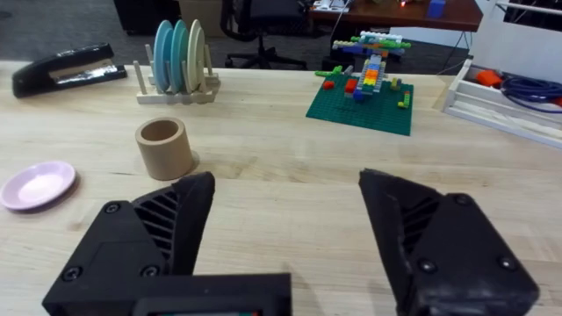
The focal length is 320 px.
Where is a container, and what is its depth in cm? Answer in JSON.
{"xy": [162, 147], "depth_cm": 37.3}
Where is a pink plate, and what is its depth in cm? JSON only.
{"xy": [37, 185], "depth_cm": 39.1}
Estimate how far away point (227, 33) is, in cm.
206.3
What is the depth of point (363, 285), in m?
0.30
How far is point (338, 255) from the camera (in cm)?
32.3
